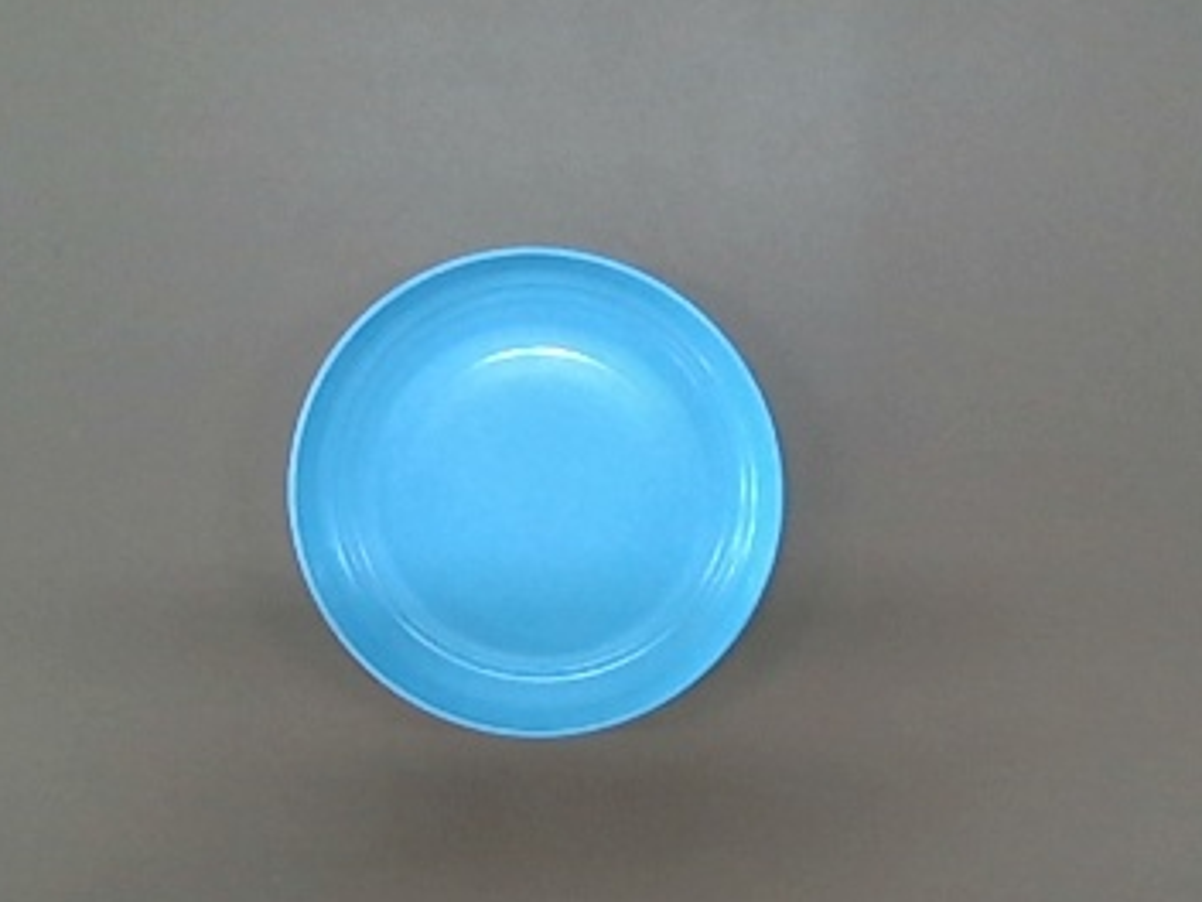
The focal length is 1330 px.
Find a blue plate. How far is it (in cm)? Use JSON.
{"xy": [537, 483], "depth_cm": 54.7}
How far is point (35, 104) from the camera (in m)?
0.52
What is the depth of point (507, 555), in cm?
55.0
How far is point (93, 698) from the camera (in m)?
0.57
